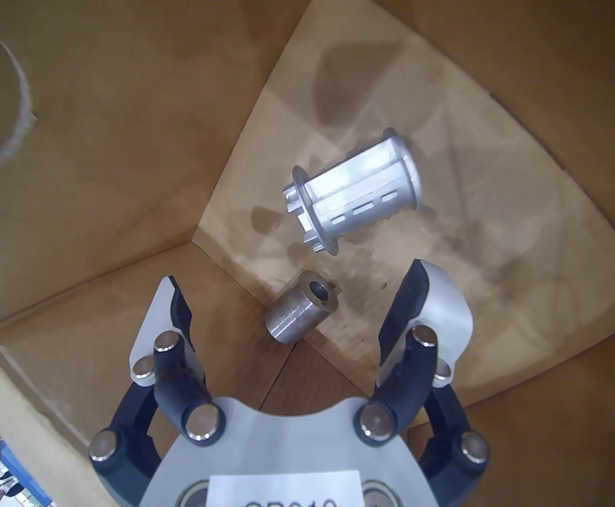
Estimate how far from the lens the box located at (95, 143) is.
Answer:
Roughly 9.0 centimeters from the viewpoint.
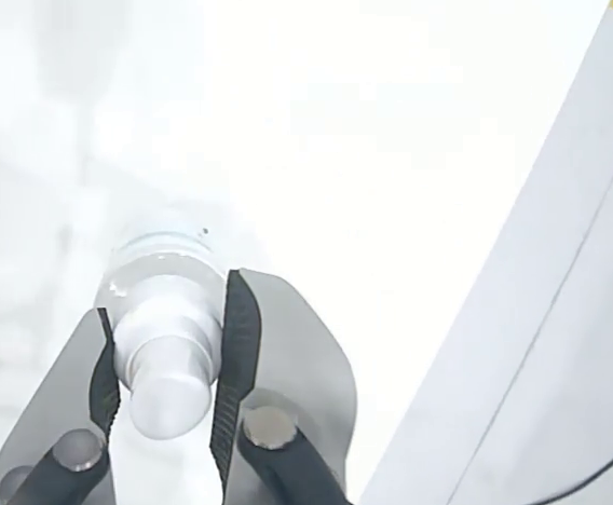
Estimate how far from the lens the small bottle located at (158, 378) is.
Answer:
Roughly 9.7 centimeters from the viewpoint.
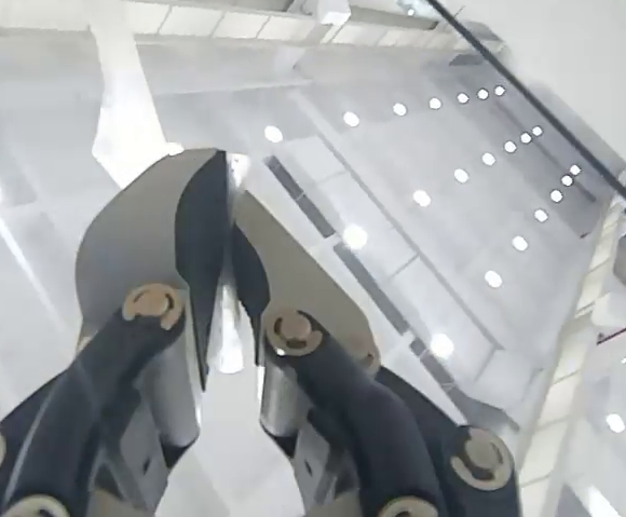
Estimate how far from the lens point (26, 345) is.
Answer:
Roughly 404.6 centimeters from the viewpoint.
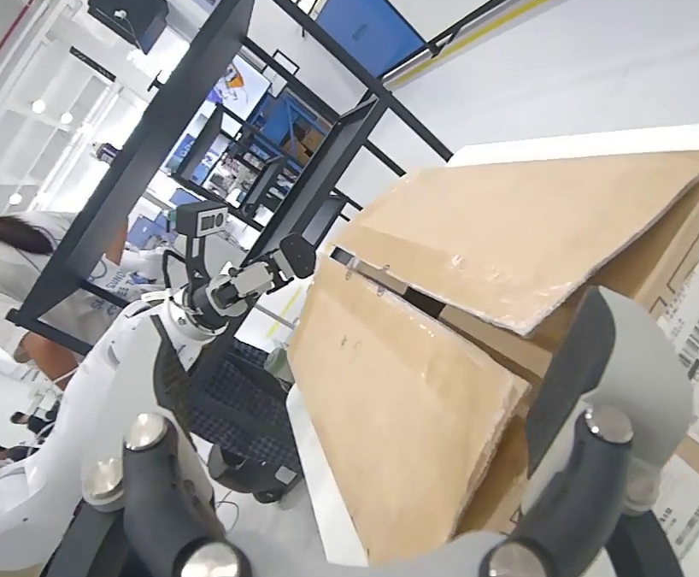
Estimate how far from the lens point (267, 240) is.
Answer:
Roughly 116.1 centimeters from the viewpoint.
